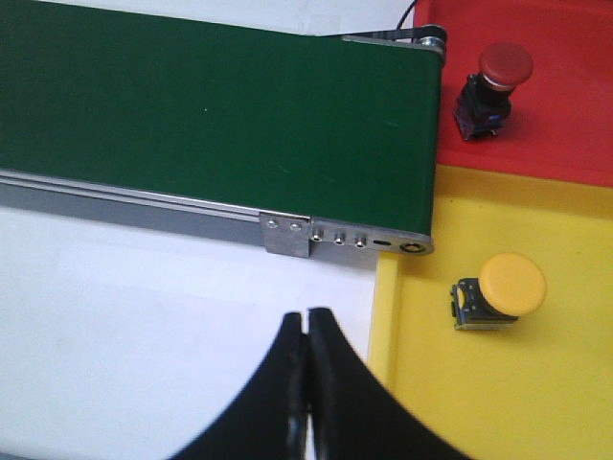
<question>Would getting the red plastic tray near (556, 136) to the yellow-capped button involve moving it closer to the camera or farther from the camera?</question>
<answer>closer</answer>
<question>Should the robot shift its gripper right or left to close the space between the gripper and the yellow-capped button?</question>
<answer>right</answer>
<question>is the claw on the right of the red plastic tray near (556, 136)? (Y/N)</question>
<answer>N</answer>
